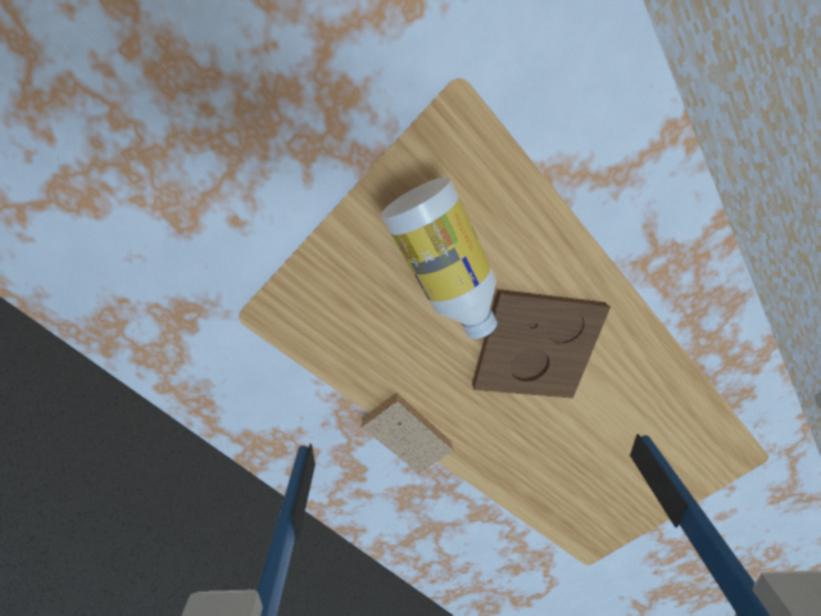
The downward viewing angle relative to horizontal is 63°.
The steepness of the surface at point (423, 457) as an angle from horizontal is 0°.
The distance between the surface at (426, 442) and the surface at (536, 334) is 7 inches.
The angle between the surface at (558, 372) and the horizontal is 0°.
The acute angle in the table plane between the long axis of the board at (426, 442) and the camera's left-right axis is 50°.
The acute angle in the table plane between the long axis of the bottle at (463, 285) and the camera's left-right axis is 63°.
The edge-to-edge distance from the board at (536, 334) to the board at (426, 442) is 3 inches.
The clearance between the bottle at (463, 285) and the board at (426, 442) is 4 inches.
